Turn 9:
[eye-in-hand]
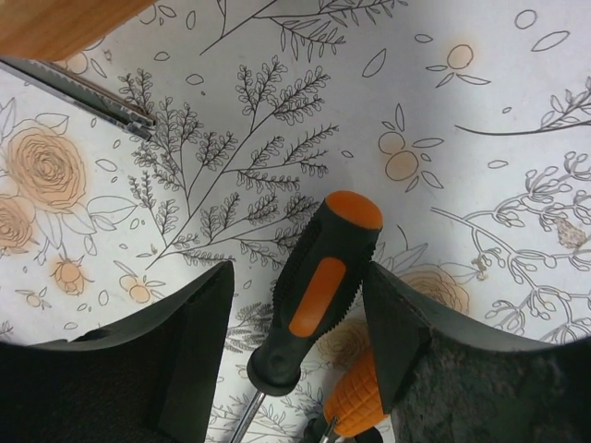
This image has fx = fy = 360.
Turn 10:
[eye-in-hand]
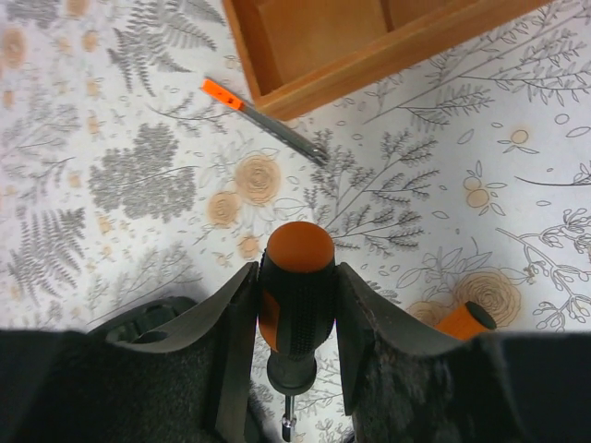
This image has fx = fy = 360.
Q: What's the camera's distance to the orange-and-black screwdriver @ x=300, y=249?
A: roughly 13.2 cm
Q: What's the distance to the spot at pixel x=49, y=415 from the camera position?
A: roughly 3.0 cm
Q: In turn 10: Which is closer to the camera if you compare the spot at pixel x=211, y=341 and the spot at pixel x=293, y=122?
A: the spot at pixel x=211, y=341
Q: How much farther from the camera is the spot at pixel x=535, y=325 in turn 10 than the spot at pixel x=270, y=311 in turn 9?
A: 4.7 cm
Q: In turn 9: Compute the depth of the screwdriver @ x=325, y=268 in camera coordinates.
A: roughly 13.0 cm
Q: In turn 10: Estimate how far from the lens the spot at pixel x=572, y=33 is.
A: roughly 19.8 cm
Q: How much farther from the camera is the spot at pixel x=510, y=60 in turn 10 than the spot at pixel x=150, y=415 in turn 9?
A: 14.0 cm
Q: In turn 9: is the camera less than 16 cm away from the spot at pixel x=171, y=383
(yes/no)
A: yes
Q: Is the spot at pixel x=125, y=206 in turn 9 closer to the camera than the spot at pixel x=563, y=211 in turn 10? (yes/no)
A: yes
